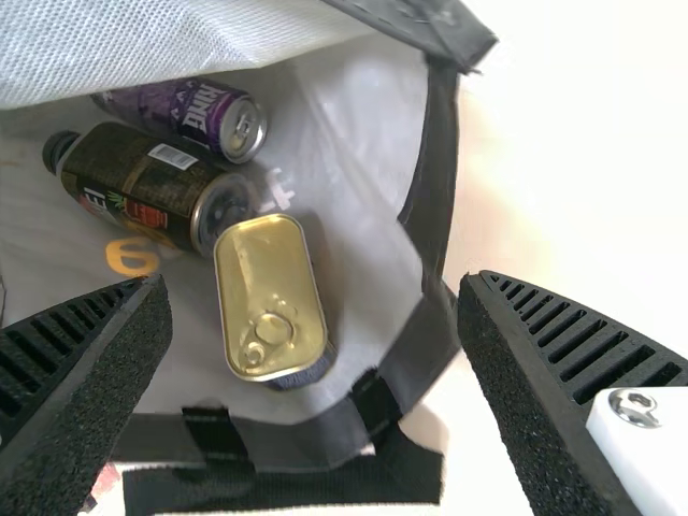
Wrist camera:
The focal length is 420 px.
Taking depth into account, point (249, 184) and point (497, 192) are 0.180 m apart.
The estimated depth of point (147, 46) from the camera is 0.116 m.
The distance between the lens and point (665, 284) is 0.261 m.
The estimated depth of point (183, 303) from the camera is 0.299 m.
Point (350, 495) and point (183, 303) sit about 0.168 m from each other.
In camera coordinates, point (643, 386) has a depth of 0.070 m.
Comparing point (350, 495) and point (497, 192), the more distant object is point (497, 192).
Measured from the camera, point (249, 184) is 0.308 m away.
